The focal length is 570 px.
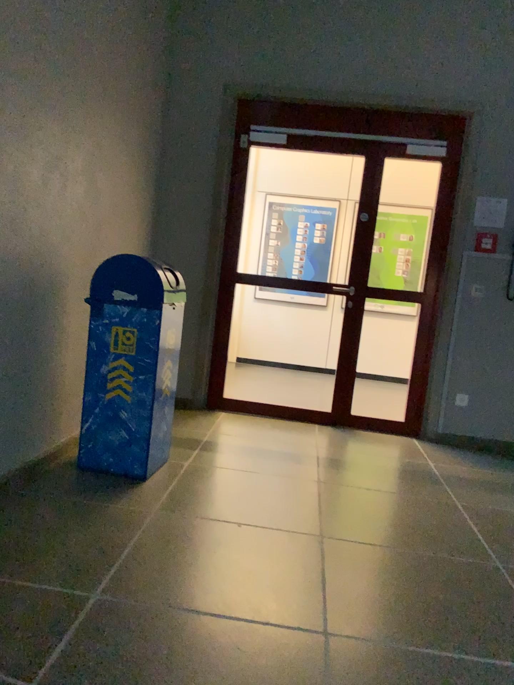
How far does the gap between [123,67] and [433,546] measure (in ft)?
10.0

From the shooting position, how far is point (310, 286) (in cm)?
441

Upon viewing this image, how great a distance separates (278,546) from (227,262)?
256 cm

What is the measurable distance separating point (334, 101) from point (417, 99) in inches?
23.5

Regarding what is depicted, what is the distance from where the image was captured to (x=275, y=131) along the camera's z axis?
13.9 ft

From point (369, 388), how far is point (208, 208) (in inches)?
73.0

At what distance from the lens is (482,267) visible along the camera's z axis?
415 cm

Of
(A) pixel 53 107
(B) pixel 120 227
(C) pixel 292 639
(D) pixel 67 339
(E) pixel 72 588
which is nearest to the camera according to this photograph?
(C) pixel 292 639

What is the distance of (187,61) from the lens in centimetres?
424

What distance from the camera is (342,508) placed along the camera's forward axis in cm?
271

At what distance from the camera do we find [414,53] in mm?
4082

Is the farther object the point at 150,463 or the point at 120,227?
the point at 120,227

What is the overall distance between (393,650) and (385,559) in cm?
59

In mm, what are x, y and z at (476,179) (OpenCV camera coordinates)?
(1593, -1126, 4109)

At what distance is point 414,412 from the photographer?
4.30 meters

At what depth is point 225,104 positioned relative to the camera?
4301 millimetres

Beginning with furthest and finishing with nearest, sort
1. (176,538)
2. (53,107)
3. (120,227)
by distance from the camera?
(120,227)
(53,107)
(176,538)

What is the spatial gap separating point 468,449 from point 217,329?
6.67 ft

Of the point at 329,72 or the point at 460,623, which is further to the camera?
the point at 329,72

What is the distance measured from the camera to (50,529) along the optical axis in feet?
7.13

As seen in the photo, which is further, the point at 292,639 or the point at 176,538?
the point at 176,538

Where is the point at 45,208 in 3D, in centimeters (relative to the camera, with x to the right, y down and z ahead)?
(-95, -57, 256)

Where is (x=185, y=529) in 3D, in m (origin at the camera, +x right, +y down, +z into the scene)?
(-0.29, 0.79, 2.29)
